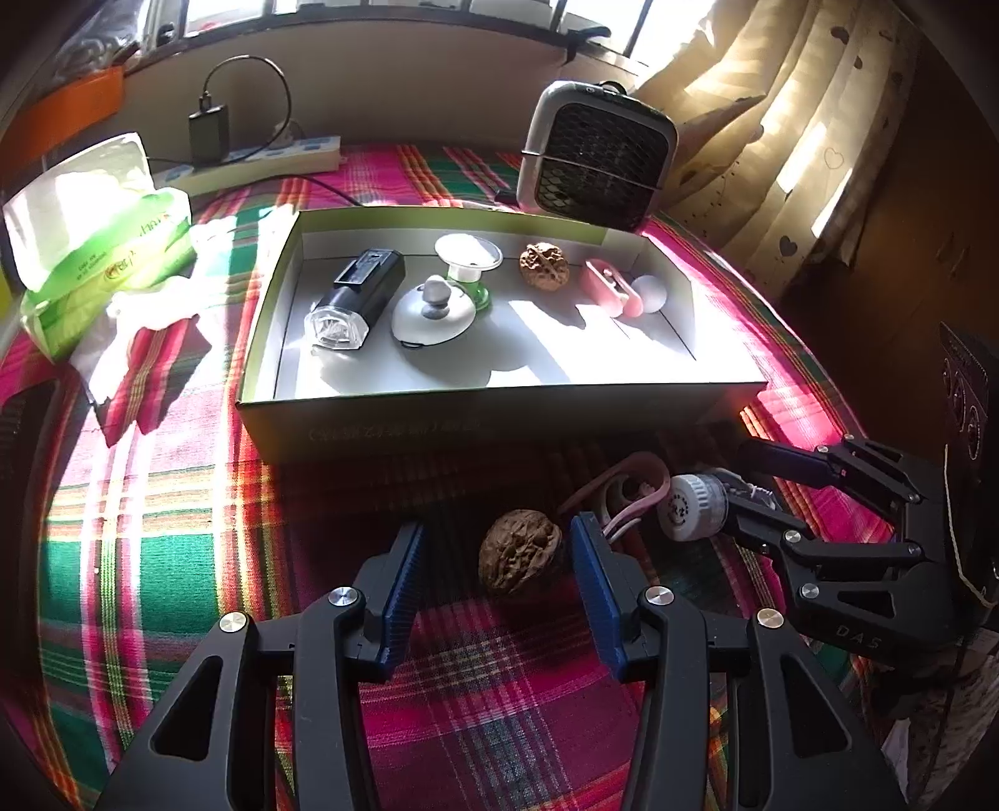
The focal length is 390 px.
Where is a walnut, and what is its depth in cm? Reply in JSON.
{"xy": [522, 547], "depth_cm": 10.8}
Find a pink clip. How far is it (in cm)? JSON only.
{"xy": [605, 286], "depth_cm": 21.9}
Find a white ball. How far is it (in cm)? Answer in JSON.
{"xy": [650, 288], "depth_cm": 22.4}
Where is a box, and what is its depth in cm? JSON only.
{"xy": [546, 367], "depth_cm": 18.4}
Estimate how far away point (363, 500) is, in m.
0.127
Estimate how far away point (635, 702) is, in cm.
10.2
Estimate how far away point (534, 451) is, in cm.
15.5
